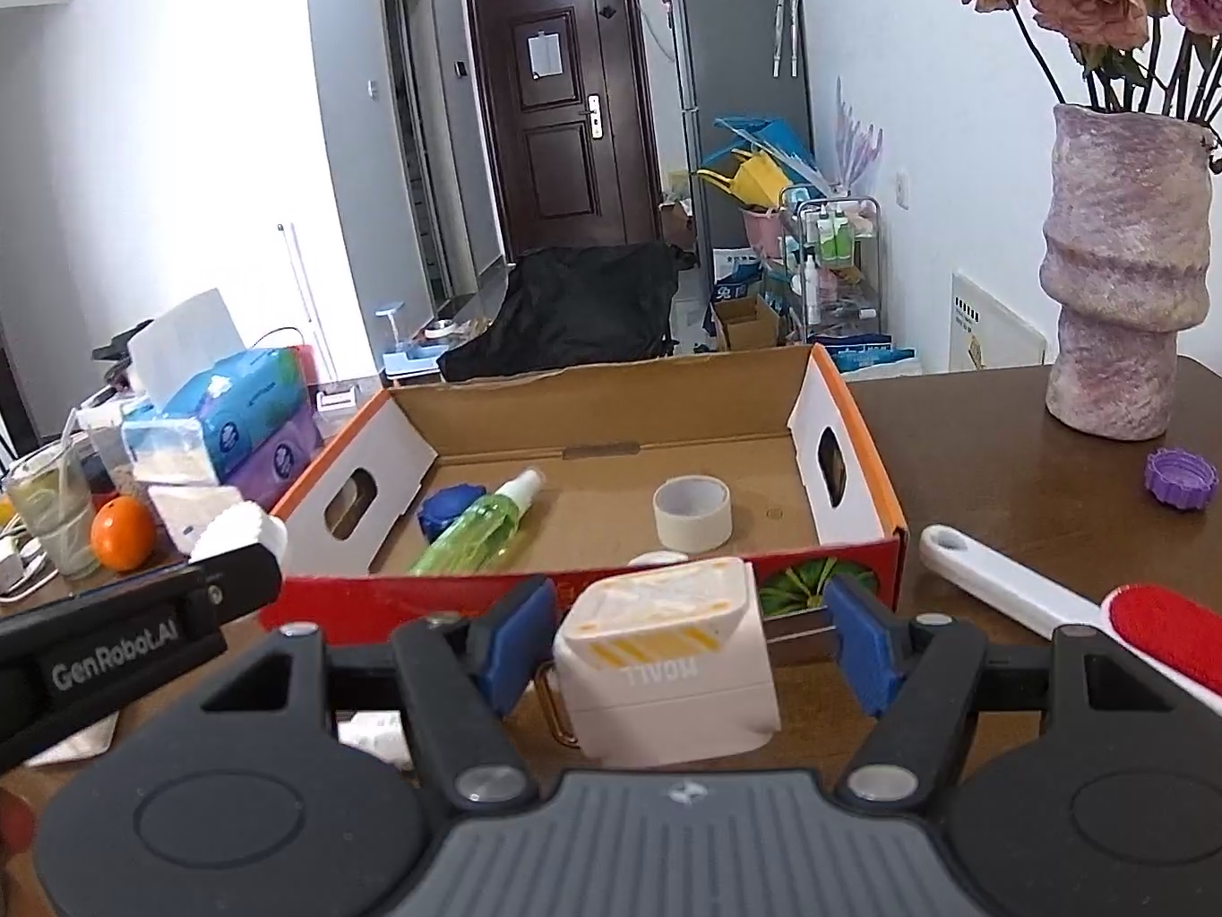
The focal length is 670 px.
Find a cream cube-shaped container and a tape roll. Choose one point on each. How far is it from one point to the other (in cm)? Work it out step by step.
Cream cube-shaped container: pixel (671, 689), depth ≈ 11.1 cm
Tape roll: pixel (691, 512), depth ≈ 40.5 cm
Difference across the image ≈ 0.6 cm
Depth difference = 40.5 − 11.1 = 29.4 cm
Straight-line distance = √(difference across the image² + depth difference²) = √(0.6² + 29.4²) = 29.4 cm
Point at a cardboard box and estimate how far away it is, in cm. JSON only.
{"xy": [599, 380], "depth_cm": 47.3}
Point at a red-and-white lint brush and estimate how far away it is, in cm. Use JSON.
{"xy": [1137, 627], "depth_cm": 24.4}
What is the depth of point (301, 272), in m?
2.42
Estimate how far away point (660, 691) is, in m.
0.11
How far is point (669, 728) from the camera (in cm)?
11.1
